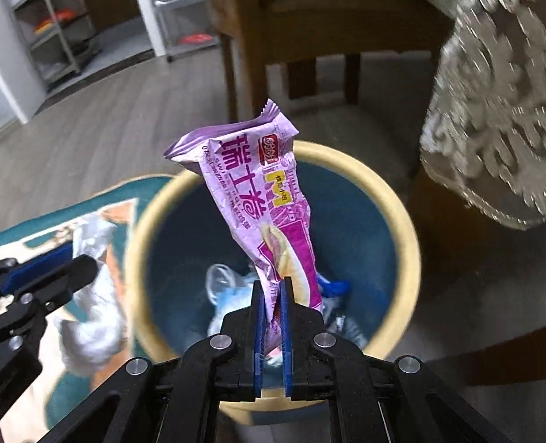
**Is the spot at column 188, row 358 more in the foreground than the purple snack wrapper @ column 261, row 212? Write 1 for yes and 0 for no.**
1

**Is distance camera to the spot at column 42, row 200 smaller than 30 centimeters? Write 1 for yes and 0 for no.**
0

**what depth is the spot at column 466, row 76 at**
12.7 centimeters

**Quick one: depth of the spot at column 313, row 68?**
71.8 centimeters

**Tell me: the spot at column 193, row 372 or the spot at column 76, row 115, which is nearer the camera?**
the spot at column 193, row 372

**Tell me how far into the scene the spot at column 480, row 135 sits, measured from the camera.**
14.2 centimeters

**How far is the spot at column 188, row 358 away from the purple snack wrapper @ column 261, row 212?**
7.0 centimeters

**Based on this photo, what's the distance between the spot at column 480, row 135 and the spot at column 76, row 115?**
151.3 centimeters

